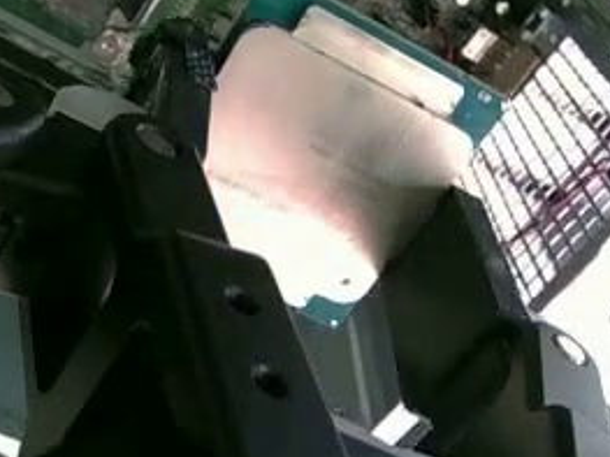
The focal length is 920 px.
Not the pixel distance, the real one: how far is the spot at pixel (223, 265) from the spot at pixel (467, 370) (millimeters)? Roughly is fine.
54 mm
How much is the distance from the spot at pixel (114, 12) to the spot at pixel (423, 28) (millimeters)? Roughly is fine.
116 mm
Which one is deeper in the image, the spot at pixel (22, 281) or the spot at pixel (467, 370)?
the spot at pixel (467, 370)
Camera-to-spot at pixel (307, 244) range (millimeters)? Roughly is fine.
160 mm
